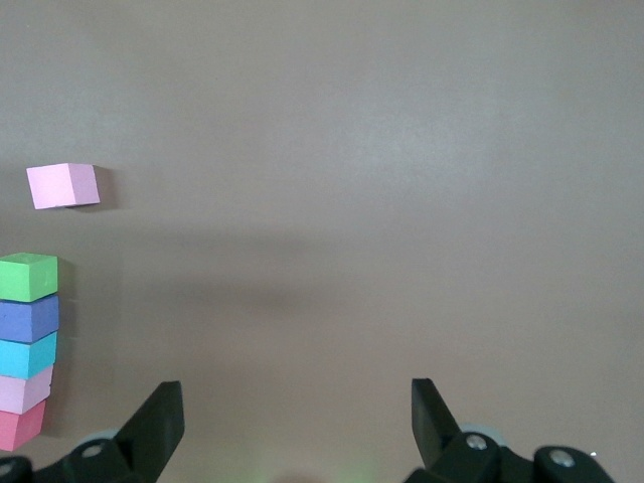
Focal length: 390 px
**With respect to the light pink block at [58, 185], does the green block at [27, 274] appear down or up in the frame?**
down

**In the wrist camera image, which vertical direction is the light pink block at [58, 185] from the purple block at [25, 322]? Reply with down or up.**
up

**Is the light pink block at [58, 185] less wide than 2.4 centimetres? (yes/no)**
no

